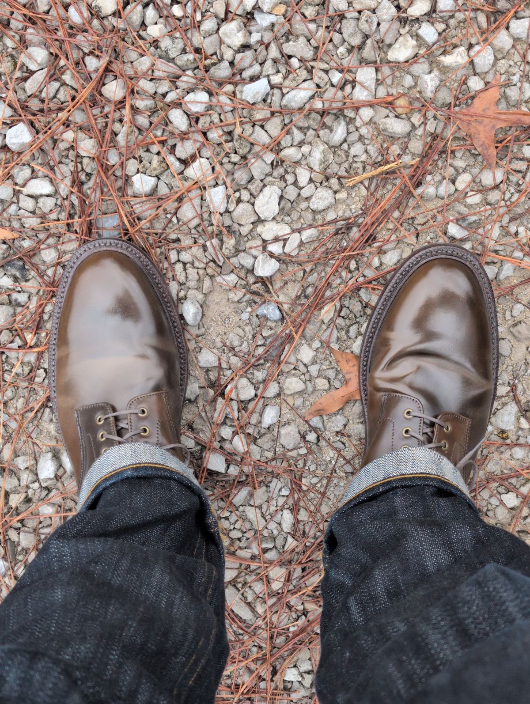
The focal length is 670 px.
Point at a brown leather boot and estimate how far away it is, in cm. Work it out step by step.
Pixel: (115, 353)
Edges: (112, 239), (117, 444)
Apparent size = sqrt((117 - 112)^2 + (444 - 239)^2) = 205 px
Real size ≈ 17.0 cm
Distance from the camera = focal length * real size / apparent size = 670 * 17.0 / 205 = 55.6 cm
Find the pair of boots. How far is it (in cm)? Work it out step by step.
Pixel: (152, 359)
Edges: (50, 355), (497, 359)
Apparent size = sqrt((497 - 50)^2 + (359 - 355)^2) = 447 px
Real size ≈ 37.1 cm
Distance from the camera = focal length * real size / apparent size = 670 * 37.1 / 447 = 55.6 cm
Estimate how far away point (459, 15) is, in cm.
53.3
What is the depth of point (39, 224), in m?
0.55
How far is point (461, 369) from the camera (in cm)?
55.6
